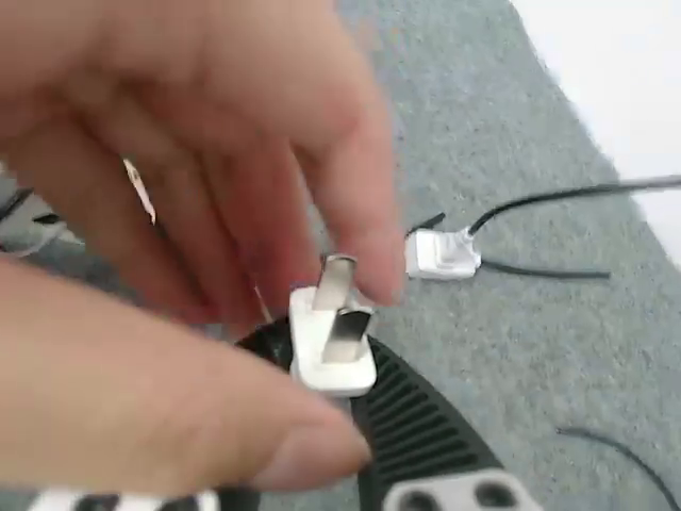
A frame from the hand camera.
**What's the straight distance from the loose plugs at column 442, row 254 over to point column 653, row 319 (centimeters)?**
approximately 22.8 centimeters

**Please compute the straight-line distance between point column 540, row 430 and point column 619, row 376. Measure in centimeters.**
approximately 9.8 centimeters

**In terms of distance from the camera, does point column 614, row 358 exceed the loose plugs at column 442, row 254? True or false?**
true

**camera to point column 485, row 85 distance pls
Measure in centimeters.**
approximately 45.6 centimeters

